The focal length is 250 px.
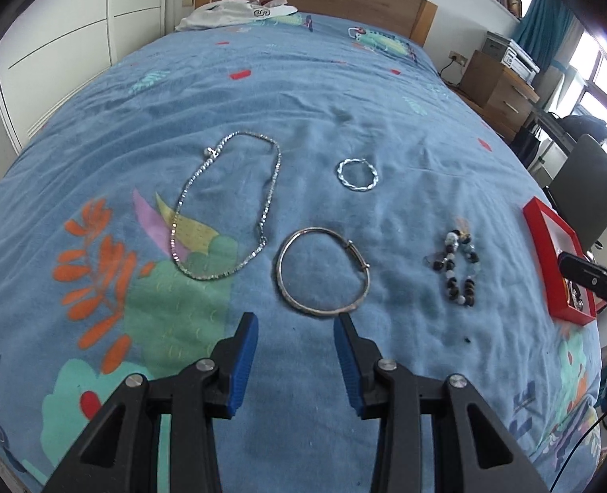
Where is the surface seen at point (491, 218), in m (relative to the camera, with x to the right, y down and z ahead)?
(0.240, -0.038, 0.243)

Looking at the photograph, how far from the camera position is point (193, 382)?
64 millimetres

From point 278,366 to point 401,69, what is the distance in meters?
0.960

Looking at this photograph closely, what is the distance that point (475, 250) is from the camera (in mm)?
207

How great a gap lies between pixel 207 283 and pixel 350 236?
0.114 m

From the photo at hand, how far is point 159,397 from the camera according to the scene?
59mm

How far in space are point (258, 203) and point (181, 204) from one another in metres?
0.063

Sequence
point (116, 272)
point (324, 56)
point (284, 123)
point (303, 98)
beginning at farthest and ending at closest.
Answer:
point (324, 56) → point (303, 98) → point (284, 123) → point (116, 272)

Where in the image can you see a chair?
[586,186]

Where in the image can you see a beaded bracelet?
(457, 267)

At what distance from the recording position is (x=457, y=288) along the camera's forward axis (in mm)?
177

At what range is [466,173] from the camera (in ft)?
0.950

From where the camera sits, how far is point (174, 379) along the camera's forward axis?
0.069 meters

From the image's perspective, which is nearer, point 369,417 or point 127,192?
point 369,417

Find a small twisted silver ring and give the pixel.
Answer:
(358,175)

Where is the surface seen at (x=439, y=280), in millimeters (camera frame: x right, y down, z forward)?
(116, 28, 185)

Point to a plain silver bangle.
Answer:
[324,277]

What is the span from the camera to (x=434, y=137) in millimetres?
328

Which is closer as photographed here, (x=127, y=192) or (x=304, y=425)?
(x=304, y=425)

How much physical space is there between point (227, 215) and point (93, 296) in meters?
0.123

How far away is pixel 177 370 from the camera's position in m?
0.119

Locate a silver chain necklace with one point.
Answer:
(228,202)
